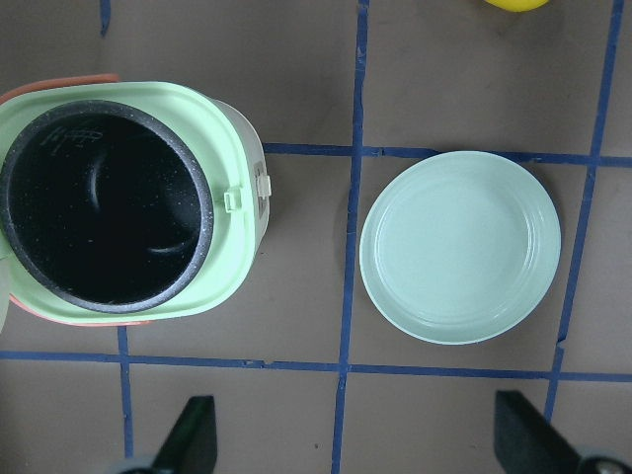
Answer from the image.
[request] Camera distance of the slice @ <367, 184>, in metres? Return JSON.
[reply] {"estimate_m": null}
[request] Where in the image do you see the open pot, and how far from the camera (in metres)? Return JSON.
[reply] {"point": [104, 202], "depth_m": 0.407}
[request] depth from camera for the surface at <29, 298>
Measure in metres. Return JSON.
[reply] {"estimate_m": 0.316}
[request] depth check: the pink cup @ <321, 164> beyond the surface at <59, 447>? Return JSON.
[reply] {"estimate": null}
